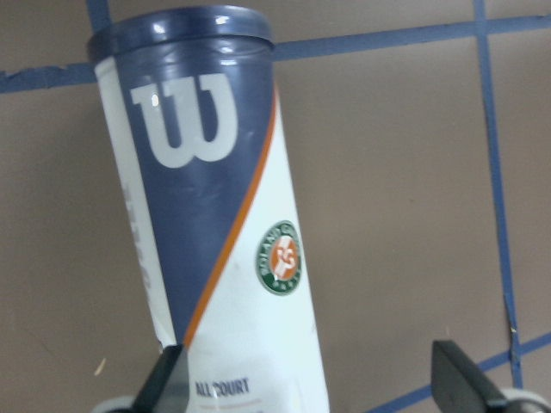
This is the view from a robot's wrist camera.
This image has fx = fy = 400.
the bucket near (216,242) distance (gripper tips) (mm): 56
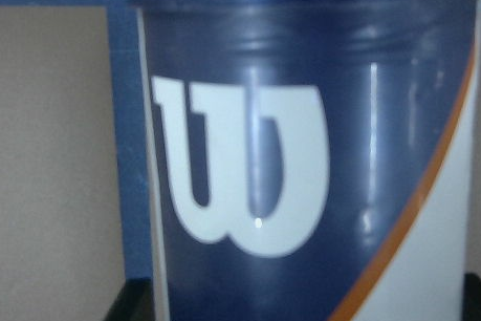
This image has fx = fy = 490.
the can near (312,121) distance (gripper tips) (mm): 95
